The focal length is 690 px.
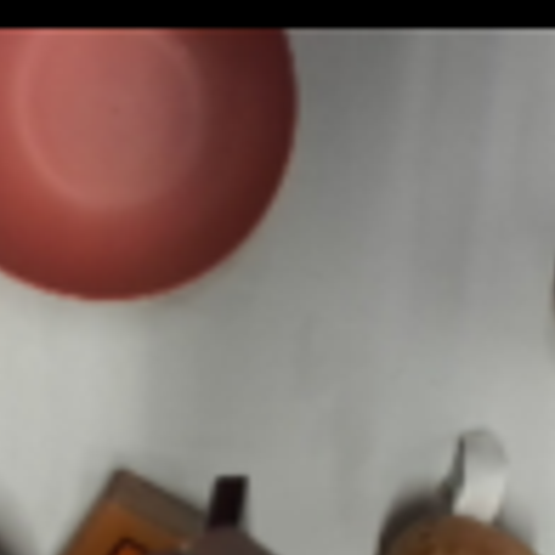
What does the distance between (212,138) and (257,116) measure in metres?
0.035

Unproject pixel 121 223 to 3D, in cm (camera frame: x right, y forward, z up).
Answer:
(-8.1, 36.9, 2.7)

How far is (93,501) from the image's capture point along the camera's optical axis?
0.393 metres

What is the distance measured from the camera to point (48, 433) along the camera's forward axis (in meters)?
0.386

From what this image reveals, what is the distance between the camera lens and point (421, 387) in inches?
15.57

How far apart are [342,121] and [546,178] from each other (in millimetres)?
116

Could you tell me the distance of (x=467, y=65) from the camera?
375 mm

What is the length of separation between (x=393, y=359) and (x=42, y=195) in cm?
20.8

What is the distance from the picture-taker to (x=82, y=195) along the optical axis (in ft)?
1.216

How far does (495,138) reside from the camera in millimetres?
381

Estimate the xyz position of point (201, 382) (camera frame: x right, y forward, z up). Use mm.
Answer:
(-44, 387, -60)

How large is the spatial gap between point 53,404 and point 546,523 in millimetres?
310

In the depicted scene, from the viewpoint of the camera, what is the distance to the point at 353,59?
37.2cm

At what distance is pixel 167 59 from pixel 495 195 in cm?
18.6

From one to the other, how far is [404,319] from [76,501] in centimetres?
22.0

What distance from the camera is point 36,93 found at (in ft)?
1.193

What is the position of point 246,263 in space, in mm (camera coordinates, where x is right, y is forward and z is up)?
(-17, 381, 7)

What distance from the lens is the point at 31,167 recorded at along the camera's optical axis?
1.197ft
